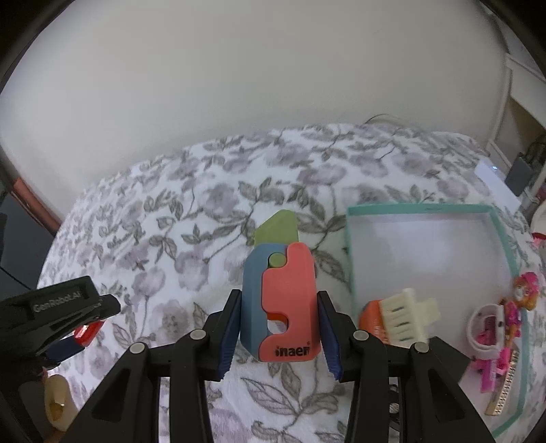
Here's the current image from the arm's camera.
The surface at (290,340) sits 10 cm from the camera.
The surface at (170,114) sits 38 cm from the camera.
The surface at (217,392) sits 16 cm from the camera.
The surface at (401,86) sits 28 cm from the camera.
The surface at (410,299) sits 13 cm from the camera.
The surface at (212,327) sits 8 cm from the camera.
